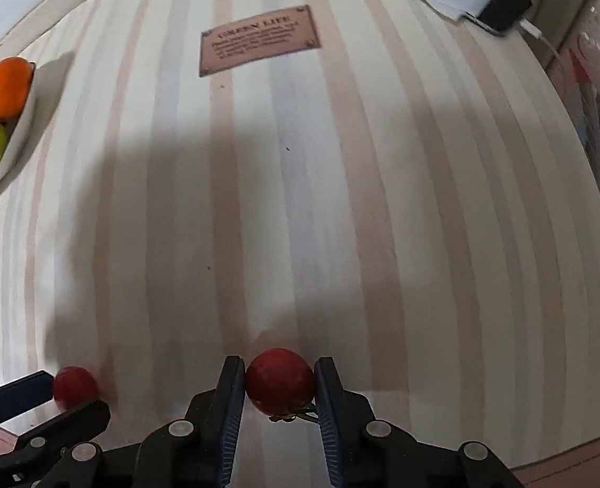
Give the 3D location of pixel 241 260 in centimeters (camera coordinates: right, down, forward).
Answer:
(-2.6, 0.7, 14.5)

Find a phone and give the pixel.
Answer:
[504, 10]

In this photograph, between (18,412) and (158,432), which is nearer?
(158,432)

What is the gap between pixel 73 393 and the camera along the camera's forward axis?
0.126 meters

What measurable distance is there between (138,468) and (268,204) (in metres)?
0.118

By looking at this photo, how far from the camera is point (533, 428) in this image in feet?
0.342

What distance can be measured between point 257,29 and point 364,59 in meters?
0.074

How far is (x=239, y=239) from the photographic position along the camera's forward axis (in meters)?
0.147

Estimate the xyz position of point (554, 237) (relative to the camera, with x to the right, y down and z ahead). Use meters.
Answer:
(0.122, -0.008, 0.121)

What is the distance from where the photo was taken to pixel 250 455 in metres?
0.125

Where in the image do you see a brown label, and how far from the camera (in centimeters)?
(259, 38), 17.4 centimeters

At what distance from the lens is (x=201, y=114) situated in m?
0.167

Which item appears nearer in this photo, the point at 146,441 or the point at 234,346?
the point at 146,441

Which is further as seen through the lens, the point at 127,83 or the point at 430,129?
the point at 127,83

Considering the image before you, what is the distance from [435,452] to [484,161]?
0.418ft

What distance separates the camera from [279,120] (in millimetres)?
157

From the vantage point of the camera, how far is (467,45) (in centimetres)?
15.0

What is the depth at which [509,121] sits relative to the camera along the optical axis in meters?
0.137

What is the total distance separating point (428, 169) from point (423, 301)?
0.194 feet
